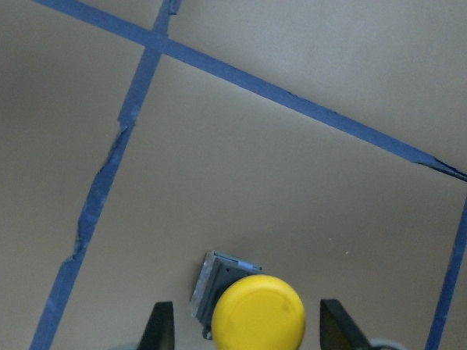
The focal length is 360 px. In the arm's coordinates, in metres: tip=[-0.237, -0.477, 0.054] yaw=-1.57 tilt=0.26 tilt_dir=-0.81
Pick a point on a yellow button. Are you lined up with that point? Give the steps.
Yellow button: pixel (258, 323)
Going straight down, the gripper lands at: (246, 320)
Error right in the picture ≈ 0.001 m
Error up in the picture ≈ 0.003 m
Picture right, in the arm's axes = (cos(yaw), sin(yaw)) = (cos(-1.57), sin(-1.57)) = (0.001, -1.000)
Picture up, in the arm's axes = (-sin(yaw), cos(yaw)) = (1.000, 0.001)
Move = error right * picture right + error up * picture up = 0.001 * (0.001, -1.000) + 0.003 * (1.000, 0.001) = (0.003, -0.001) m
Target = tip + move = (-0.237, -0.477) + (0.003, -0.001) = (-0.234, -0.478) m
Length of the move = sqrt(0.003^2 + (-0.001)^2) = 0.003 m
Lined up (within 0.02 m)? 0.003 < 0.02, so yes
